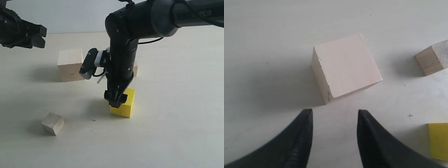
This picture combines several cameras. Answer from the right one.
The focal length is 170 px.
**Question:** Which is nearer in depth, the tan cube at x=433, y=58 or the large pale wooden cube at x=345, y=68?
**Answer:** large pale wooden cube

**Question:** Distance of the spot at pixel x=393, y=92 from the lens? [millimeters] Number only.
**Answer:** 333

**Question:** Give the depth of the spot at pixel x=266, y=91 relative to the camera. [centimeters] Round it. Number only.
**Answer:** 29

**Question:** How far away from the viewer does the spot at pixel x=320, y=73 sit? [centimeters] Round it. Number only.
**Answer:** 26

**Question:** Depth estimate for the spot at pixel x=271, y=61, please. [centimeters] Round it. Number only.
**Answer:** 31

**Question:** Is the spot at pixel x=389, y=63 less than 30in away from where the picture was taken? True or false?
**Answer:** true

